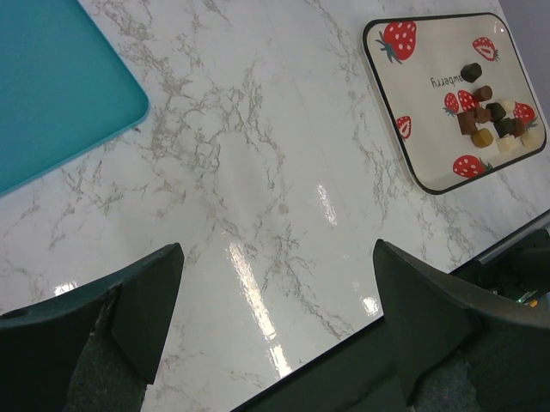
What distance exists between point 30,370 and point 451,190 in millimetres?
541

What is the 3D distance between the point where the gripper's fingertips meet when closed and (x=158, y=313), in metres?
0.055

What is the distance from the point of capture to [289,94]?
417 millimetres

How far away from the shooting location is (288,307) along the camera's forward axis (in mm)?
371

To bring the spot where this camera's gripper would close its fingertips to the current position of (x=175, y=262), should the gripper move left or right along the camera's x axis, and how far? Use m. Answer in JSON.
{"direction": "left", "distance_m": 0.041}

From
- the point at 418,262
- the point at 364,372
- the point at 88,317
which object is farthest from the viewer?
the point at 364,372

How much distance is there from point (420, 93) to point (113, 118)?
0.426m

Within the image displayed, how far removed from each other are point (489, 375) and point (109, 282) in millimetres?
97

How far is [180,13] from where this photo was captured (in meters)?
0.378

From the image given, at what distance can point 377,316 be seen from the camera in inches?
16.36

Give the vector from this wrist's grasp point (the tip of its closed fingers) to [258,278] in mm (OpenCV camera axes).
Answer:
(-22, 58, 214)

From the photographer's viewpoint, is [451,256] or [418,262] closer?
[418,262]

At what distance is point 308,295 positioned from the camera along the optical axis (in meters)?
0.383

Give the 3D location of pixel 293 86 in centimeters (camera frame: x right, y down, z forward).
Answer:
(1.7, -15.2, 42.2)

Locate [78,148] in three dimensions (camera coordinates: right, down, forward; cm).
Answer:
(-18.9, -5.6, 31.3)

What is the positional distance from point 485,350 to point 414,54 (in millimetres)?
547

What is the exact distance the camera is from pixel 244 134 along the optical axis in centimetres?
38.5

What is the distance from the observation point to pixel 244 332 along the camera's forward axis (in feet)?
1.140

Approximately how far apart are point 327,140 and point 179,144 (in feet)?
0.605

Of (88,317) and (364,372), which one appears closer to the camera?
(88,317)

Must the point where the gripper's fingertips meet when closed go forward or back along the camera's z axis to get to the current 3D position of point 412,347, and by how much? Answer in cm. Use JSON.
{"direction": "back", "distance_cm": 4.4}

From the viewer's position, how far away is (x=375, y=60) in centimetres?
48.1

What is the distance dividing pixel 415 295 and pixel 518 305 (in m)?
0.028

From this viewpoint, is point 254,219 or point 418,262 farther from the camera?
point 254,219

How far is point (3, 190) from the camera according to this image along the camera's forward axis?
285mm

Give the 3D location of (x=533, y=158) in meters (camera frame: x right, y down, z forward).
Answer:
(0.460, -0.089, 0.603)

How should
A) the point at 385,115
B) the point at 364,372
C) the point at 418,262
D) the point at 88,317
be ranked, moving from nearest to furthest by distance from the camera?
the point at 88,317
the point at 418,262
the point at 364,372
the point at 385,115
